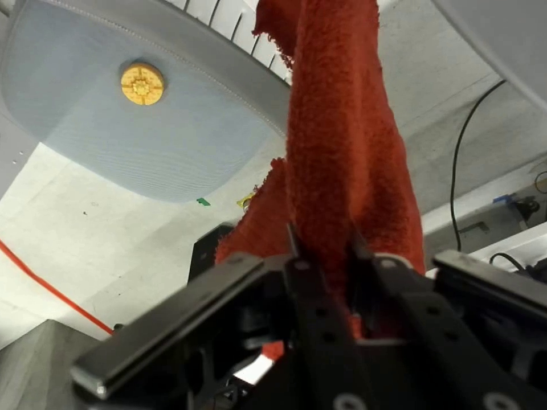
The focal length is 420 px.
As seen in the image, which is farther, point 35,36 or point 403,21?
point 403,21

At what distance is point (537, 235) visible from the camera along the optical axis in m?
0.732

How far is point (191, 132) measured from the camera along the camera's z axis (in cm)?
79.1

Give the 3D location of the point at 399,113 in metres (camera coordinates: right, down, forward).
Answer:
(0.373, -0.274, 1.263)

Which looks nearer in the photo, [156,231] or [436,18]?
[436,18]

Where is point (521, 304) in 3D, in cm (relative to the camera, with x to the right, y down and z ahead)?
(6.3, 2.5, 11.0)

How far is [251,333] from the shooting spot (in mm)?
122

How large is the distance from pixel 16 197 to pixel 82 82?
3.364 feet

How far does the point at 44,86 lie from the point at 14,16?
12.1 centimetres

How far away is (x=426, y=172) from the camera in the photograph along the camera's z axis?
1.416 metres

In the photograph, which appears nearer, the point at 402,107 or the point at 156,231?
the point at 402,107

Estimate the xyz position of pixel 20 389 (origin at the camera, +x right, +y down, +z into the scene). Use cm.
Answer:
(-116.9, 85.4, 187.7)

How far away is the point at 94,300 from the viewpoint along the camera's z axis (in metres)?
1.989

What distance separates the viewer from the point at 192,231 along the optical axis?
1648 millimetres

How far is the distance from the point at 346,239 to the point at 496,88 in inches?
49.97

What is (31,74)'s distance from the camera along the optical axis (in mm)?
711

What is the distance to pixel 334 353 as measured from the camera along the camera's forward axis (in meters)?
0.085

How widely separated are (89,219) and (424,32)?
131.8 cm

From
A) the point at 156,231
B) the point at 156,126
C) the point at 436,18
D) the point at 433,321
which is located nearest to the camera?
the point at 433,321

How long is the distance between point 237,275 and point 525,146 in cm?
148.6

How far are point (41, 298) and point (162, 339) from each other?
87.38 inches

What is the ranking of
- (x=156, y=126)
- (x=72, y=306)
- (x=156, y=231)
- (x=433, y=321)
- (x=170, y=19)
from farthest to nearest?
(x=72, y=306), (x=156, y=231), (x=156, y=126), (x=170, y=19), (x=433, y=321)

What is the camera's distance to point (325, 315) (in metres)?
0.099
